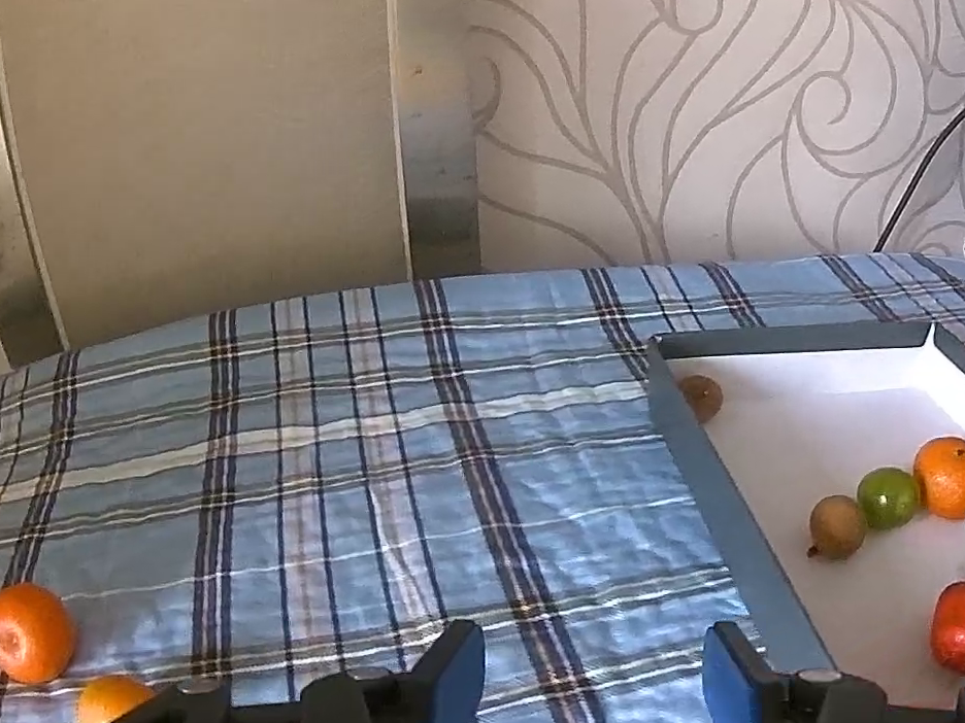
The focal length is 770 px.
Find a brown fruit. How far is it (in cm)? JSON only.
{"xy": [834, 522], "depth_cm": 29.2}
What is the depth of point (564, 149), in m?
0.573
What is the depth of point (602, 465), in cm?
35.5
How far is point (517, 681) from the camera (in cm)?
25.7
